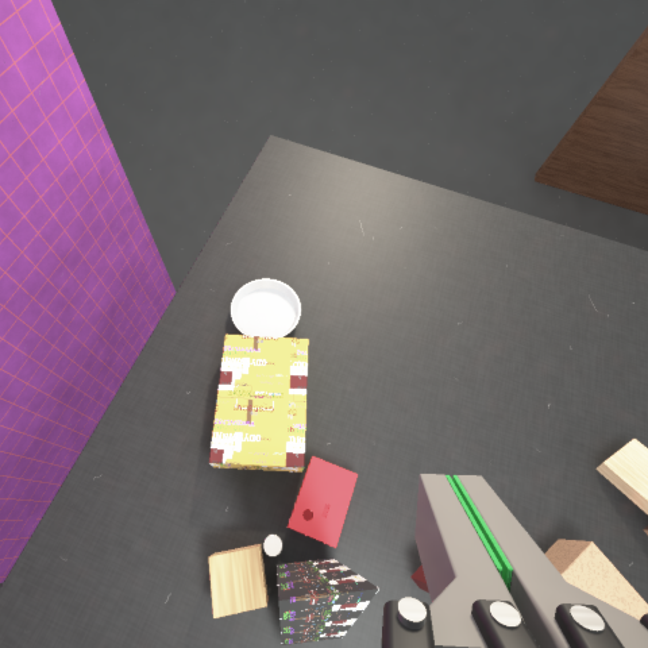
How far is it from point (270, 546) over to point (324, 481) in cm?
around 7.7 centimetres

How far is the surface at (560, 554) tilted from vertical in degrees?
around 0 deg

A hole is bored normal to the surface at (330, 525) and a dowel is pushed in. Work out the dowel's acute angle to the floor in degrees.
around 90 deg

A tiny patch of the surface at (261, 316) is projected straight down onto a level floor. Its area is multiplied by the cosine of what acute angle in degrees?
around 0 deg

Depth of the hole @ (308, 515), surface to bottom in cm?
around 0.8 centimetres

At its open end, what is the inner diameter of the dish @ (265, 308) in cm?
around 8.1 centimetres

